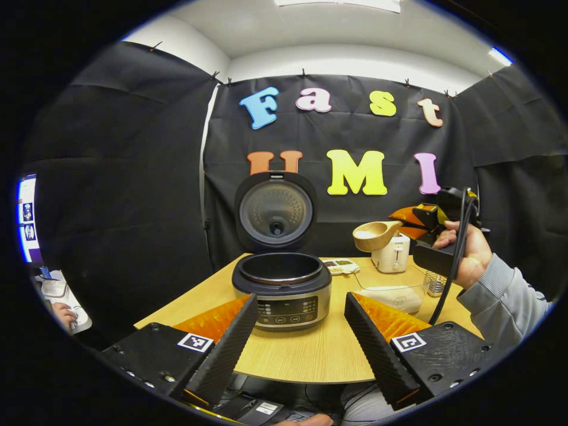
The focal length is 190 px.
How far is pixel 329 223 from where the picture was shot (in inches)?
38.82

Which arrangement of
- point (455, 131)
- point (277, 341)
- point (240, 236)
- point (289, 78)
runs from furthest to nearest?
point (289, 78) → point (455, 131) → point (240, 236) → point (277, 341)

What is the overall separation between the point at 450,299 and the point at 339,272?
17.06 inches

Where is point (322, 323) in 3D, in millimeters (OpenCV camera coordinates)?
(81, 296, 365)

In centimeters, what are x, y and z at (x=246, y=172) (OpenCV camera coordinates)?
(-22.2, -26.5, 106.1)

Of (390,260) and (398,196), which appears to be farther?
(398,196)

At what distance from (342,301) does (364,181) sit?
2.440 feet

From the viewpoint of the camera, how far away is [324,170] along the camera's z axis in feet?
3.25

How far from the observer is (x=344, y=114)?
0.95 m

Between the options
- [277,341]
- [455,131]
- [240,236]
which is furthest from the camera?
[455,131]

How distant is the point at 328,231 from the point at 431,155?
0.84 meters

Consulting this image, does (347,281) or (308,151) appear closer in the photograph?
(347,281)

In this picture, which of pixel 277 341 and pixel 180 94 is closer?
pixel 277 341

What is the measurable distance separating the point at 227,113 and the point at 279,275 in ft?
3.83

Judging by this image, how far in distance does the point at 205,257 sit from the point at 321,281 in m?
0.93

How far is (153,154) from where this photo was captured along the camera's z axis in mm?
759

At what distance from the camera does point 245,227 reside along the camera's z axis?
51.7 cm

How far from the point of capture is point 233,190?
1.07m

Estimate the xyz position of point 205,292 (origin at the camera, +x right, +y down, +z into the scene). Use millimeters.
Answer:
(-258, 283, 518)

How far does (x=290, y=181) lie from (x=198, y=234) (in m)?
0.81

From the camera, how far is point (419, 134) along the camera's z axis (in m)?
0.85

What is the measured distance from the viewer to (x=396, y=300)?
0.38 m

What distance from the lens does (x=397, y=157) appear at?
35.71 inches
